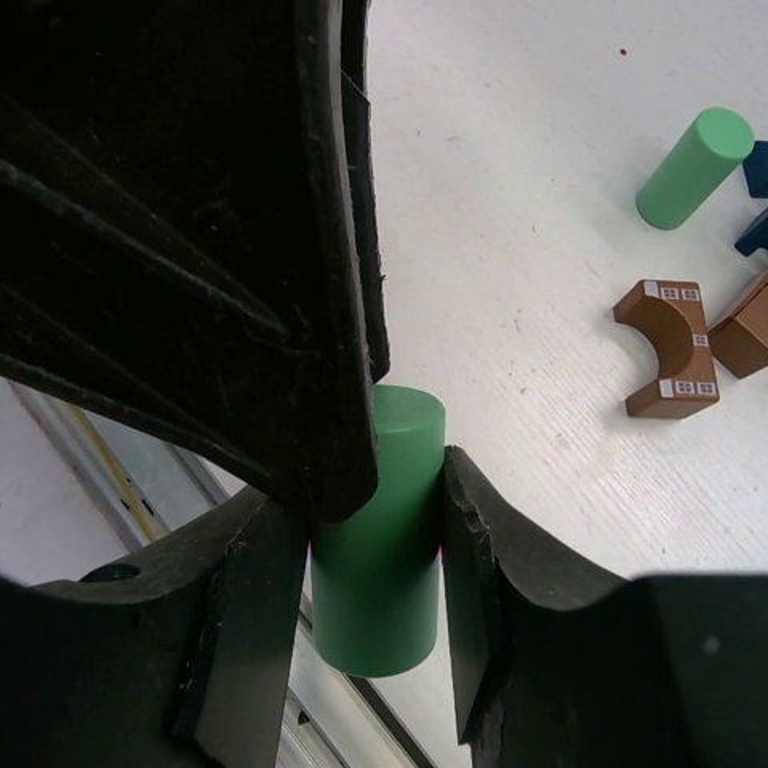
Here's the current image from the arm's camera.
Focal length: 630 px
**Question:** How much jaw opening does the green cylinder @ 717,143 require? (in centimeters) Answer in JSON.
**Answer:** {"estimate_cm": 2.8}

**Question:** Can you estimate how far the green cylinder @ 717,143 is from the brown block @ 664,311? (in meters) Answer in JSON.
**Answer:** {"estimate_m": 0.079}

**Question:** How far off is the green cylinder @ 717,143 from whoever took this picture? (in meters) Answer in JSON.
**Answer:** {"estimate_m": 0.284}

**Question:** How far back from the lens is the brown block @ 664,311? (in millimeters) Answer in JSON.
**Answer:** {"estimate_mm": 293}

